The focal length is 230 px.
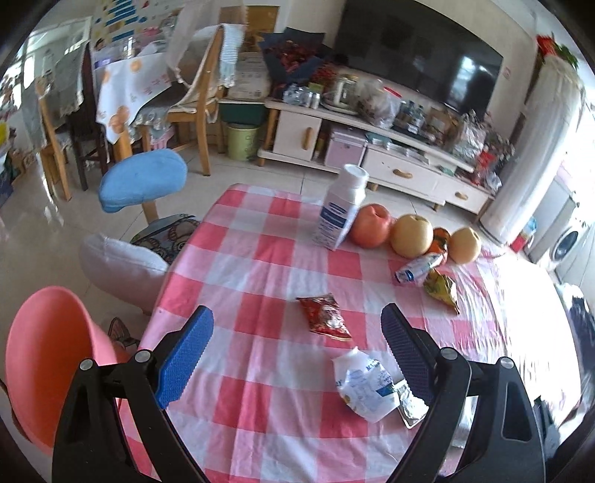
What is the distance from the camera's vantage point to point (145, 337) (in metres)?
0.209

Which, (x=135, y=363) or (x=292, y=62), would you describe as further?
(x=292, y=62)

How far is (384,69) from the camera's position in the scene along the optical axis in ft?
3.514

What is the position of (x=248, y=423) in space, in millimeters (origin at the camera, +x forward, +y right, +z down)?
(176, -52, 180)

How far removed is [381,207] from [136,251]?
397mm

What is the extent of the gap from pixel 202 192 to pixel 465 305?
4.076 feet

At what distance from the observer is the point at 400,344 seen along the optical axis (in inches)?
3.39

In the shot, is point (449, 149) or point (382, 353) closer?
point (382, 353)

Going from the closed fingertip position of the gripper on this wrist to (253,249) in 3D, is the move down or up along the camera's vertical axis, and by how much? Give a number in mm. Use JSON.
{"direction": "up", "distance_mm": 29}

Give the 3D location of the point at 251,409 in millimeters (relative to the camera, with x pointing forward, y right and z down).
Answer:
(187, -49, 169)

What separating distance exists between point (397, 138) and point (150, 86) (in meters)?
1.412

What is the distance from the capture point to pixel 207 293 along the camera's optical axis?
0.901ft

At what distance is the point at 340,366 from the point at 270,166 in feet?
4.642

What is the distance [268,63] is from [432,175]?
4.092ft

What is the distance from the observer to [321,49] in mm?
998

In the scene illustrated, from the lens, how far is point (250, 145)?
1.370 meters

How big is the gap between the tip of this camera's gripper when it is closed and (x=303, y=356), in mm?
145

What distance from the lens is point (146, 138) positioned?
1.032m

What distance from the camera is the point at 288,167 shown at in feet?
4.837

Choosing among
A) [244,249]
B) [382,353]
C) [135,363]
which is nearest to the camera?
[135,363]

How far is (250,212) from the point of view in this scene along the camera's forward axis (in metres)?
0.402

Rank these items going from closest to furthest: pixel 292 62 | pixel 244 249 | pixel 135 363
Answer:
pixel 135 363 < pixel 244 249 < pixel 292 62

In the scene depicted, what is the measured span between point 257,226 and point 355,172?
0.601 feet

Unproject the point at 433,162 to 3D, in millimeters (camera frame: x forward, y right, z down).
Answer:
(1279, 905, -560)

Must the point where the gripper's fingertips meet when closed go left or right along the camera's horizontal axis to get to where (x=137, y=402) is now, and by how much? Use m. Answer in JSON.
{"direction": "left", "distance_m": 0.047}

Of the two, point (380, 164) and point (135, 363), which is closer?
point (135, 363)

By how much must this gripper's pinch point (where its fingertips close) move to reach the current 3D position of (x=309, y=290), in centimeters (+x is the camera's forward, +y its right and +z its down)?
(17.9, 1.5, 2.7)
